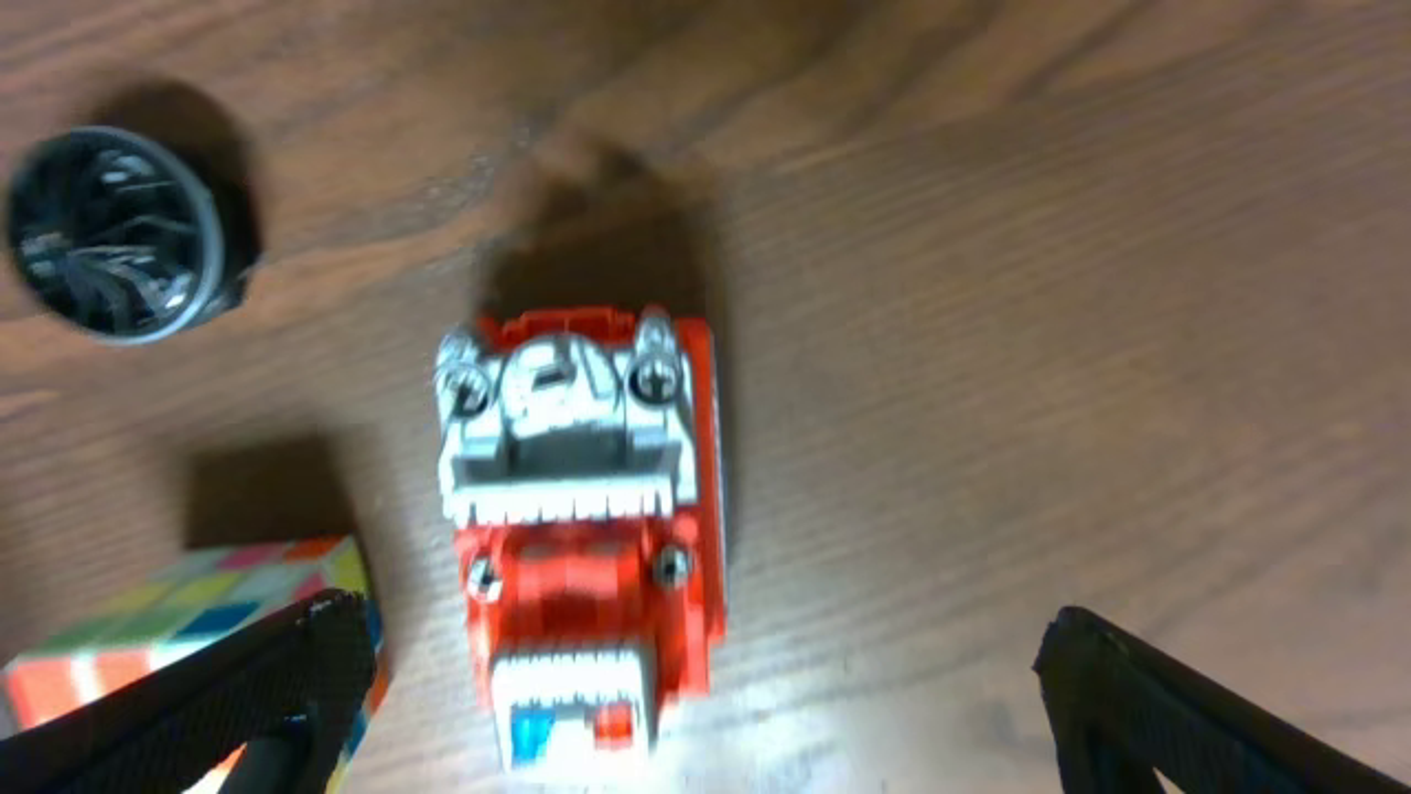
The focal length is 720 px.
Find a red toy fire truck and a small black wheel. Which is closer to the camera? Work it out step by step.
Red toy fire truck: at (576, 389), depth ≈ 14.7 cm
Small black wheel: at (120, 234), depth ≈ 17.4 cm
Compare the depths: 14.7 < 17.4
Closer: red toy fire truck
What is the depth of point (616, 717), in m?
0.138
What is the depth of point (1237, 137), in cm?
19.6
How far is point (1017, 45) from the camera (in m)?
0.189
